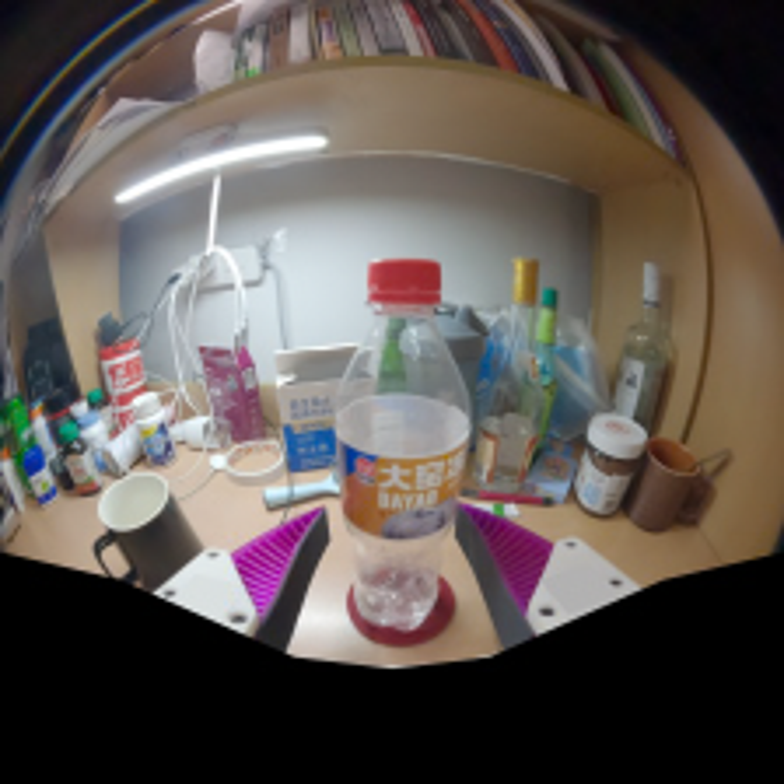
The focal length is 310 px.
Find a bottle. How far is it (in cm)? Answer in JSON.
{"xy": [400, 453], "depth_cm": 11.6}
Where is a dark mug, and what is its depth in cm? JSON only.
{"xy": [159, 544], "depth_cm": 16.8}
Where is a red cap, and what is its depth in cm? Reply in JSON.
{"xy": [397, 281], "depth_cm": 11.0}
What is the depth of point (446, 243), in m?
0.543
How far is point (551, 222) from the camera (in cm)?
51.7
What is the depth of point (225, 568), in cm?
7.8
